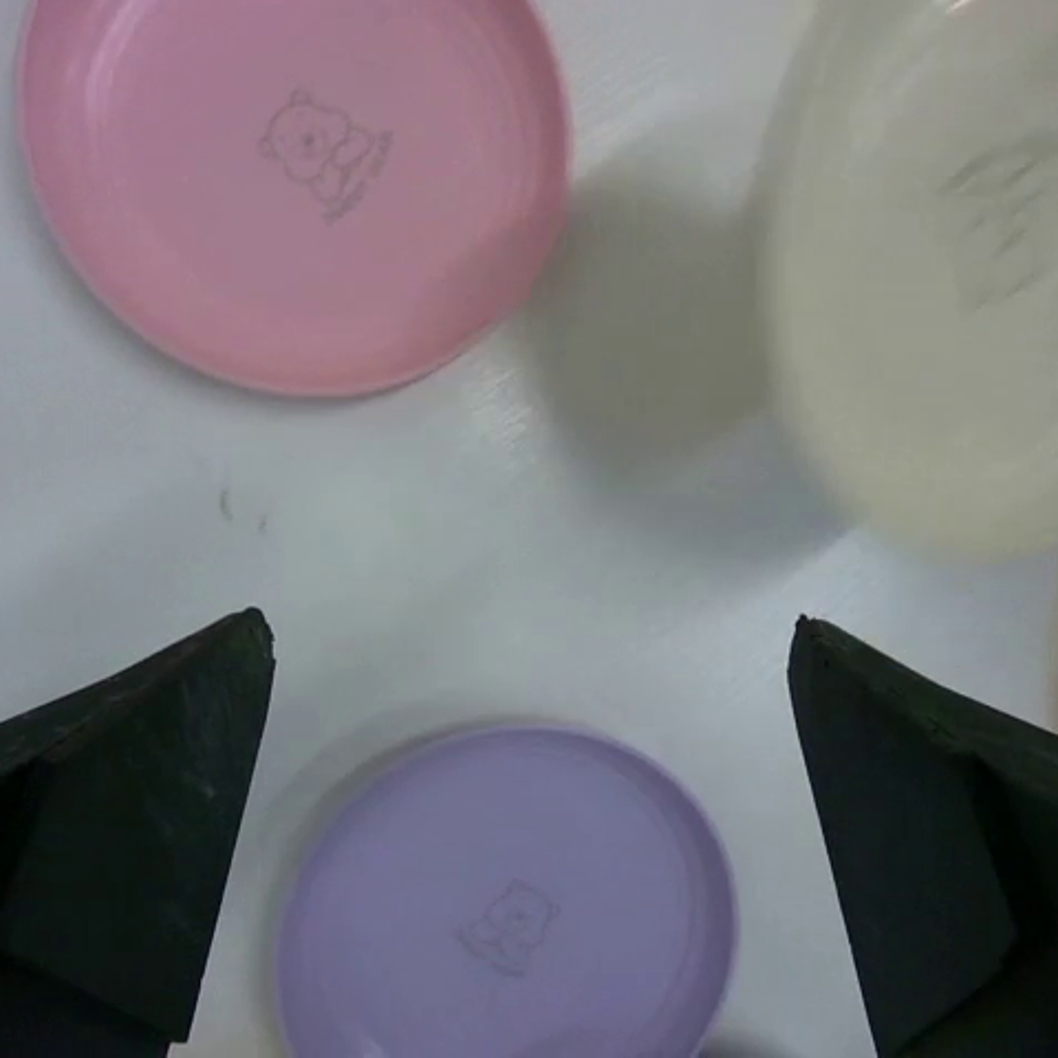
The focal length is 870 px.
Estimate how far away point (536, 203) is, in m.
0.35
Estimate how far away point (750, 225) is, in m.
0.38
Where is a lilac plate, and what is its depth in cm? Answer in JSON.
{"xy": [501, 893], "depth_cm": 37.9}
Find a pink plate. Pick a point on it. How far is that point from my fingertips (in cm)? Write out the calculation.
Where the fingertips would meet: at (535, 637), depth ≈ 14.9 cm
Pink plate: at (292, 188), depth ≈ 33.8 cm
Forward = object depth − fingertip depth = 33.8 − 14.9 = 18.9 cm
Right of the fingertips ≈ -10.5 cm
Down from the fingertips ≈ -15.3 cm
Total distance = √(forward² + right² + down²) = √(18.9² + (-10.5)² + (-15.3)²) = 26.5 cm
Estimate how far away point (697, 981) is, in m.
0.40
